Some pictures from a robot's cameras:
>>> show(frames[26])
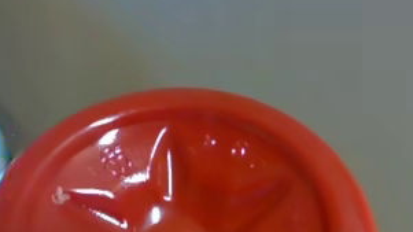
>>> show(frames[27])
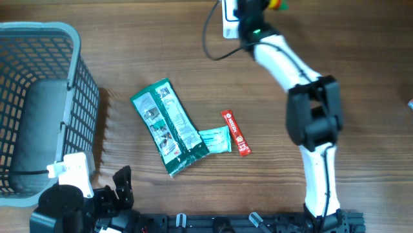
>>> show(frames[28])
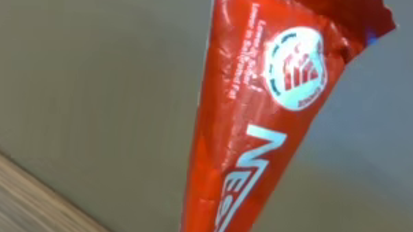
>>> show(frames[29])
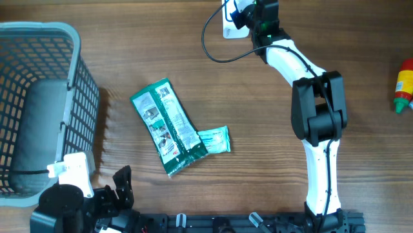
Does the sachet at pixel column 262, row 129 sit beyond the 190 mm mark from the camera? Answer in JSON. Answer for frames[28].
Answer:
{"result": false}
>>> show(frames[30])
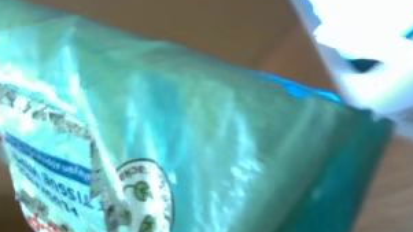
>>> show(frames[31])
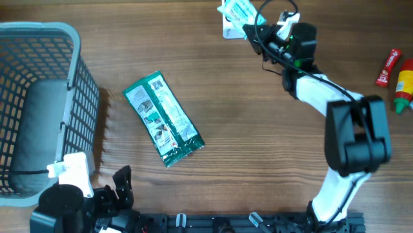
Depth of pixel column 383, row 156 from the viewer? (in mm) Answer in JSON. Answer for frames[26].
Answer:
{"result_mm": 207}
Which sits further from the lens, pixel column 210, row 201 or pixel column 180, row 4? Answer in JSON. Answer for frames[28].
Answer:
{"result": "pixel column 180, row 4"}
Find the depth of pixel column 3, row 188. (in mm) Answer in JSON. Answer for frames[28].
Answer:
{"result_mm": 266}
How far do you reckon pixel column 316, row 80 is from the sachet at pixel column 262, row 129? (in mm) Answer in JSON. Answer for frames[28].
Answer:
{"result_mm": 15}
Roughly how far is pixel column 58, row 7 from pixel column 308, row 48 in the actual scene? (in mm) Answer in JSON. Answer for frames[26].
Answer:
{"result_mm": 102}
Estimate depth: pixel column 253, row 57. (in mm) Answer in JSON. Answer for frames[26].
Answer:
{"result_mm": 186}
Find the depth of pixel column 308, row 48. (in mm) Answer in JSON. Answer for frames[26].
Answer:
{"result_mm": 184}
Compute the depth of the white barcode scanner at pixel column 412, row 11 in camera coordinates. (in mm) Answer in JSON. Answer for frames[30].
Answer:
{"result_mm": 178}
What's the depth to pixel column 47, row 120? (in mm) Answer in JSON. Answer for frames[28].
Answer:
{"result_mm": 246}
